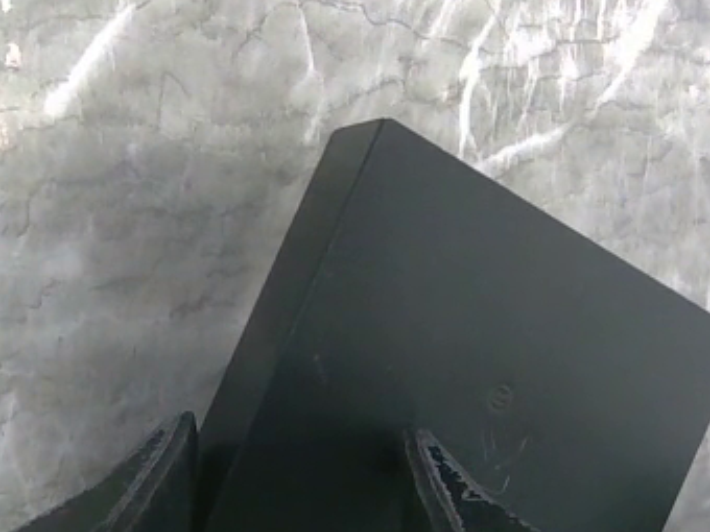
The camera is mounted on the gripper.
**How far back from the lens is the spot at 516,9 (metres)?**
0.182 m

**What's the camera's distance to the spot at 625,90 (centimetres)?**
19.5 cm

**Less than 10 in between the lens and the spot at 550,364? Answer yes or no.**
yes

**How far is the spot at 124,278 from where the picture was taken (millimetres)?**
152 mm

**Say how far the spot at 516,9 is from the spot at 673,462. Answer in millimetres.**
103 mm

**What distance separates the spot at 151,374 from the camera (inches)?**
6.1 in

